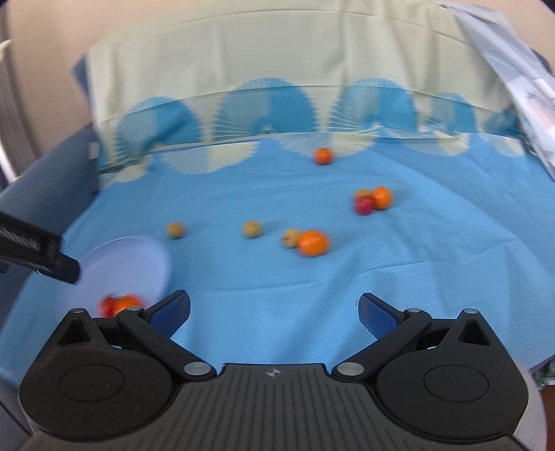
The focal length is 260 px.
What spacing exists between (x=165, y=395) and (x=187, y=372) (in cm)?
1.0

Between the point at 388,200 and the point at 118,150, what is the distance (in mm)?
660

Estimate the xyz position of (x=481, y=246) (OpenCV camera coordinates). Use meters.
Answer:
(0.308, 0.021, 0.297)

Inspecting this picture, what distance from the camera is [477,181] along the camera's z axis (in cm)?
42.8

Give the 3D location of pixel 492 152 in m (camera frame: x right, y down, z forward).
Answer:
(0.596, -0.220, 0.500)

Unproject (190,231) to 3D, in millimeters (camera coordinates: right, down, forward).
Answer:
(-138, -3, 412)

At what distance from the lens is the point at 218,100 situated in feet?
1.87

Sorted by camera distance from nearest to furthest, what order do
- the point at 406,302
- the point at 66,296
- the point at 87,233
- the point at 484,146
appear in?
the point at 406,302 → the point at 66,296 → the point at 87,233 → the point at 484,146

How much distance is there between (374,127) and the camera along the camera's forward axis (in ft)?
2.00

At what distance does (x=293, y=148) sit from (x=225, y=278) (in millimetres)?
365

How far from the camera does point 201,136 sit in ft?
2.02

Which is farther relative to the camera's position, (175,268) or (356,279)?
(175,268)

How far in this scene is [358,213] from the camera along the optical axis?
0.40m

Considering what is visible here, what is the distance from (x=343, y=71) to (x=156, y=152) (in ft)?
1.74

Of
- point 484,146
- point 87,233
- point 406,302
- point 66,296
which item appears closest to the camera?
point 406,302

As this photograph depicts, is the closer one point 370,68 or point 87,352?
point 87,352

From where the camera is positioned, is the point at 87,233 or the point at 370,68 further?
the point at 370,68

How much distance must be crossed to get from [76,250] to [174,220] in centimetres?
21.4

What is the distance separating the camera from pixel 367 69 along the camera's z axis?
54.4 centimetres

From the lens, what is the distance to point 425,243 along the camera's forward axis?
0.33 metres

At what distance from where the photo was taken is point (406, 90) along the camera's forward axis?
1.791 feet

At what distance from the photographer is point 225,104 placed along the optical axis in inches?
22.74

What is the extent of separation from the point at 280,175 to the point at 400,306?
339 mm
